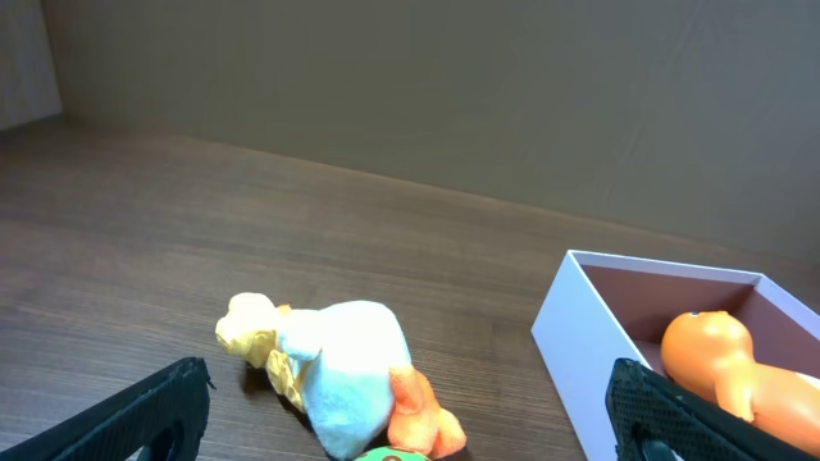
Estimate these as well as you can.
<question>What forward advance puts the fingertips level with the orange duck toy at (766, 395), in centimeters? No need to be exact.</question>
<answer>14 cm</answer>
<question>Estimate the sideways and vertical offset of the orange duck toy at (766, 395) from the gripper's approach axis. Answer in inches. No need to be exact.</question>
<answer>right by 10 in / down by 6 in</answer>
